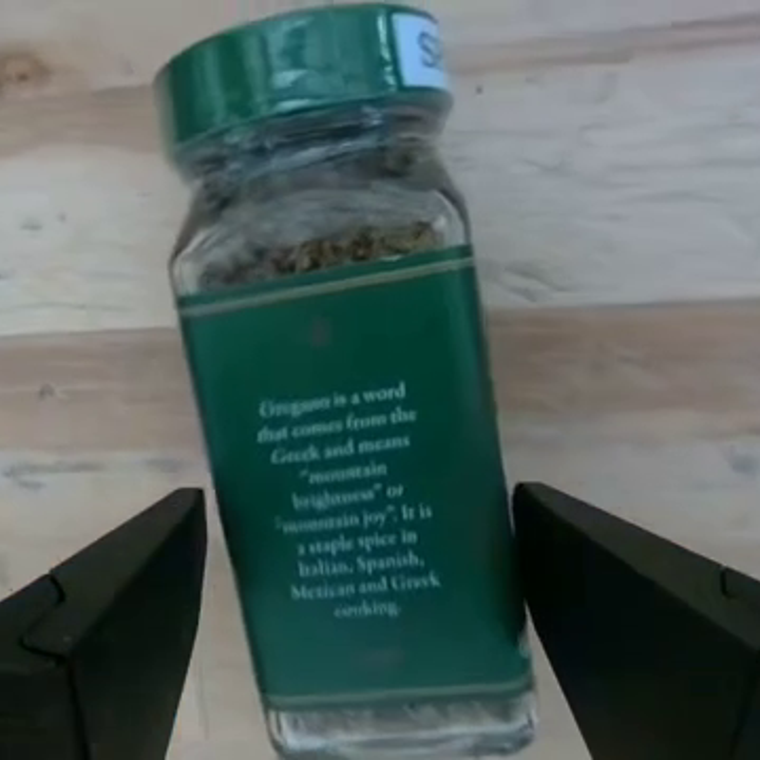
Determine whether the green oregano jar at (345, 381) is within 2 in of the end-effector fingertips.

Yes.

